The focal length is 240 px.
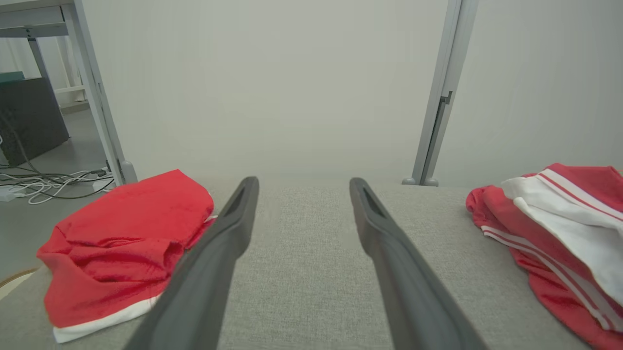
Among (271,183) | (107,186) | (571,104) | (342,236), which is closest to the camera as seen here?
(342,236)

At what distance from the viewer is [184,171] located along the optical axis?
79.5 centimetres

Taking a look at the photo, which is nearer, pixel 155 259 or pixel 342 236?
pixel 155 259

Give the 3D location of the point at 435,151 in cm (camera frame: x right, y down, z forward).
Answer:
(35.8, -4.9, 69.1)

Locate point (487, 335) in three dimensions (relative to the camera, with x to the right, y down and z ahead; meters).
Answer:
(0.145, 0.139, 0.190)

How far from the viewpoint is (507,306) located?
0.696 feet

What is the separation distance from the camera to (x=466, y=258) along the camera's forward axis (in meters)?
0.266

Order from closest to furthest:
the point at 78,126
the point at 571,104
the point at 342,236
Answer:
the point at 342,236, the point at 571,104, the point at 78,126

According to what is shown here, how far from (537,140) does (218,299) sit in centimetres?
88.1

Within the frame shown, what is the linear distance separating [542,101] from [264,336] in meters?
0.823

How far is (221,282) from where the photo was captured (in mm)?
66

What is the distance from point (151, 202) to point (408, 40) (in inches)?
24.71

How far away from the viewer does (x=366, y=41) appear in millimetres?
586

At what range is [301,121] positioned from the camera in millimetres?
686

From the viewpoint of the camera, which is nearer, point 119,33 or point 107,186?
point 119,33

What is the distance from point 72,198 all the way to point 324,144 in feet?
3.794

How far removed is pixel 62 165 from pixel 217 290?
184.8 cm

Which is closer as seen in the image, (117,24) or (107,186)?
(117,24)

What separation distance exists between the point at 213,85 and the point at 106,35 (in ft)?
1.076

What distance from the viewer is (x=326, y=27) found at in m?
0.582

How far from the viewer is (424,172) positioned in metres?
0.728

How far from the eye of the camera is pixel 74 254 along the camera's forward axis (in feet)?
0.750

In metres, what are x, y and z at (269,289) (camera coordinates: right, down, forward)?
(-0.041, 0.118, 0.230)
